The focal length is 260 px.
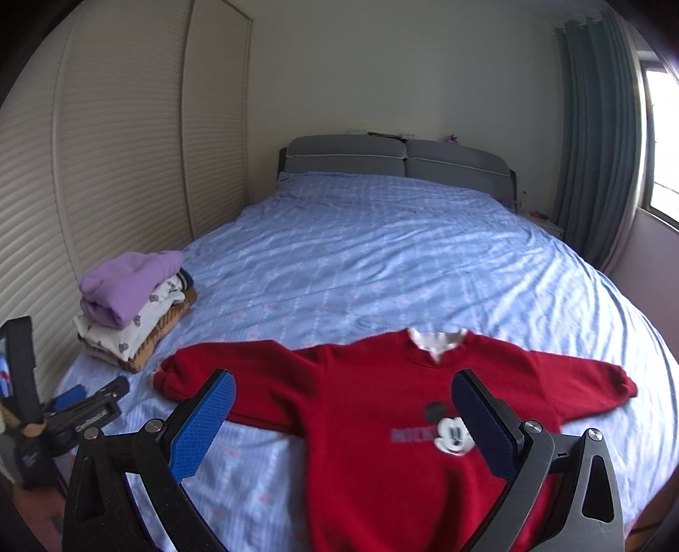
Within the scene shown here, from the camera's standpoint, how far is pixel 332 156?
1.729 m

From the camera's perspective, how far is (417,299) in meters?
0.526

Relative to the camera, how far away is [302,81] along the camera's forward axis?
1.652 metres

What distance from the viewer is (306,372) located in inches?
14.05

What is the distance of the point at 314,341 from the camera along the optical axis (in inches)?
16.97

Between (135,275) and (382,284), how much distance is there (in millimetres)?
498

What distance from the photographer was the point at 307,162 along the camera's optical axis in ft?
5.729

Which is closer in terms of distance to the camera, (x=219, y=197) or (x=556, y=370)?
(x=556, y=370)

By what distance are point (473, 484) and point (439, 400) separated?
135 millimetres

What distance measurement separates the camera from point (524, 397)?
307 mm

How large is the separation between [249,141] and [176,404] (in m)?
2.316

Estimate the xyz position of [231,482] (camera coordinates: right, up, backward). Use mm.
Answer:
(-132, -225, -228)

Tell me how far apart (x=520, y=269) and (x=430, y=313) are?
0.432 meters

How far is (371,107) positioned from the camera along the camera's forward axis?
1.738 metres

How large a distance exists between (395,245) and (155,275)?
635 millimetres

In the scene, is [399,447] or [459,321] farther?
[459,321]

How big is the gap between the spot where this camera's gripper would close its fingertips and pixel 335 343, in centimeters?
30.2

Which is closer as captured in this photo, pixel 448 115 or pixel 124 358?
pixel 124 358

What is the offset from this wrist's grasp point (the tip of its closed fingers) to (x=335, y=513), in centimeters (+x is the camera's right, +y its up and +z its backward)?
(-0.8, -19.6, -7.3)

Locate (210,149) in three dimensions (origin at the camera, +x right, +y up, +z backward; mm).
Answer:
(-948, 1027, -1493)

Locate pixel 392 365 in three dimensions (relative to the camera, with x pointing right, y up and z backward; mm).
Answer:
(75, -111, -379)

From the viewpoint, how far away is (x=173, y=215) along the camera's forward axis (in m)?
1.296

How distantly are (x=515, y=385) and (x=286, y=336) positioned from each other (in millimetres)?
393

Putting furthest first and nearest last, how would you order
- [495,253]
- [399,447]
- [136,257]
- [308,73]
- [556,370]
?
[308,73], [495,253], [136,257], [556,370], [399,447]

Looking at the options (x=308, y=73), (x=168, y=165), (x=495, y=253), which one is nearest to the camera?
(x=495, y=253)

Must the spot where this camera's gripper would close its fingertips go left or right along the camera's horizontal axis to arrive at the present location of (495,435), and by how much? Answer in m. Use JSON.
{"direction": "right", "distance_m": 0.051}

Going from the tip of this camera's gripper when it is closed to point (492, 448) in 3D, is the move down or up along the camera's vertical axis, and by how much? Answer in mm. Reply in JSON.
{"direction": "down", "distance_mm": 18}
